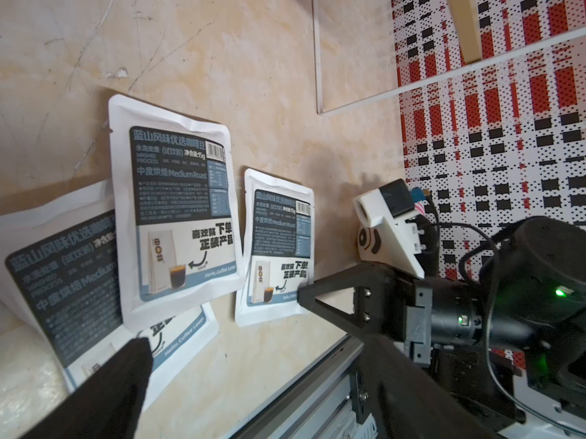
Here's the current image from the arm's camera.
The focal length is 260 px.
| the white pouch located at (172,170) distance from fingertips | 11 centimeters |
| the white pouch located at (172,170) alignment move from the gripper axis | 5 centimeters to the left and 3 centimeters up |
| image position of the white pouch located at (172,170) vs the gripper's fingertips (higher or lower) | higher |
